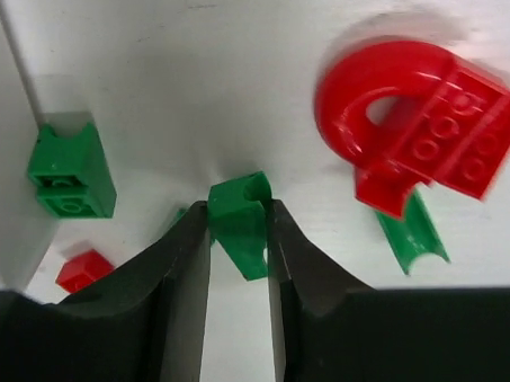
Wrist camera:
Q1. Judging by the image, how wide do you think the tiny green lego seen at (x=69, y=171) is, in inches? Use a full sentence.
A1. The estimated width of the tiny green lego seen at (x=69, y=171) is 1.0in.

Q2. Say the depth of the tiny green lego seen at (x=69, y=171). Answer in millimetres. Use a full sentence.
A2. From where the picture was taken, the tiny green lego seen at (x=69, y=171) is about 129mm away.

